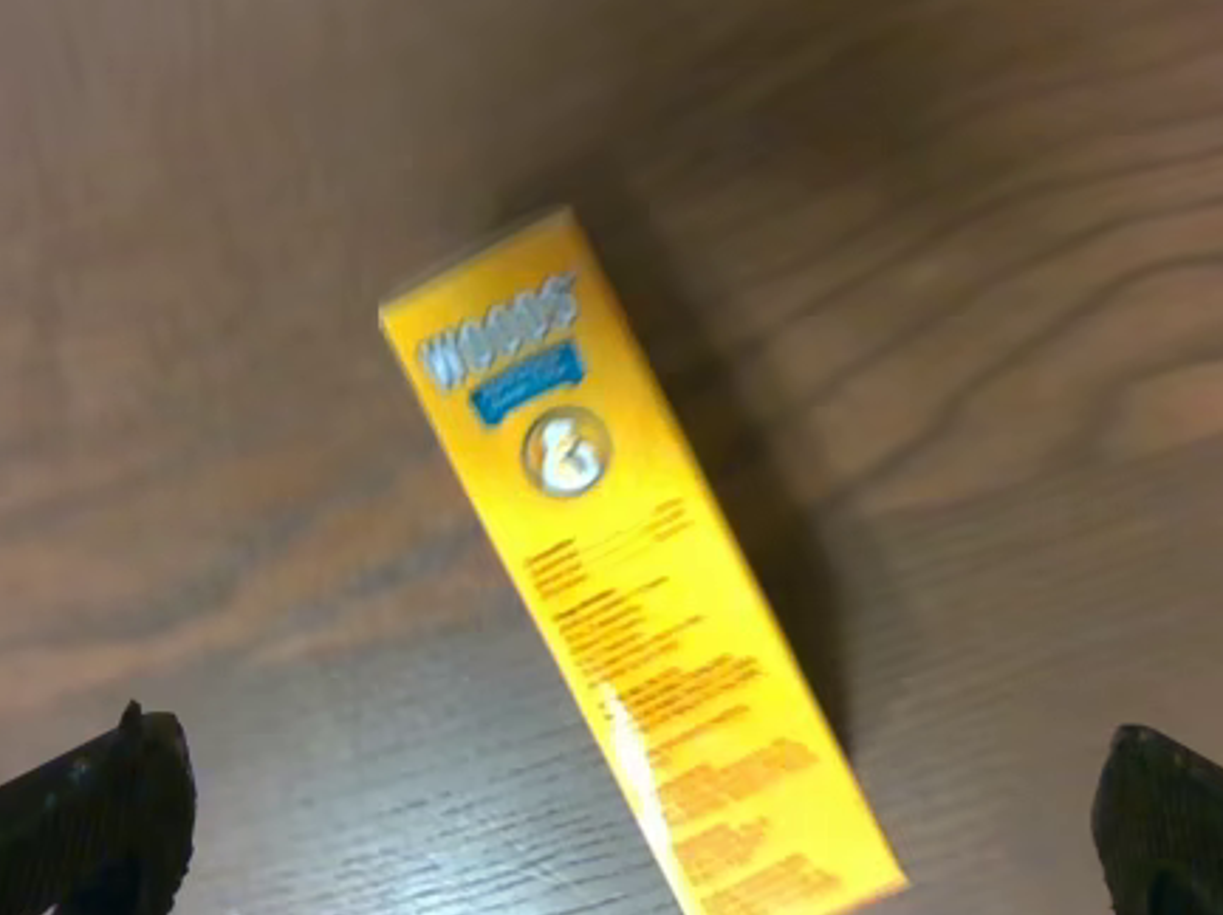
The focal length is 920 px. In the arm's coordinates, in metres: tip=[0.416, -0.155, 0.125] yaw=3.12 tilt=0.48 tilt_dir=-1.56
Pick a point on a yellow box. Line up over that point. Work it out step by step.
Yellow box: pixel (526, 368)
Going straight down, the gripper lands at: (649, 668)
Gap right in the image ≈ -0.023 m
Gap up in the image ≈ 0.055 m
Image right, in the arm's axes = (cos(yaw), sin(yaw)) = (cos(3.12), sin(3.12)) = (-1.000, 0.022)
Image up, in the arm's axes = (-sin(yaw), cos(yaw)) = (-0.022, -1.000)
Move = gap right × image right + gap up × image up = -0.023 × (-1.000, 0.022) + 0.055 × (-0.022, -1.000) = (0.022, -0.056) m
Target = tip + move = (0.416, -0.155) + (0.022, -0.056) = (0.438, -0.211) m
Length of the move = √(0.022² + (-0.056)²) = 0.060 m
Lined up already (within 0.02 m)? 0.060 ≥ 0.02, so no
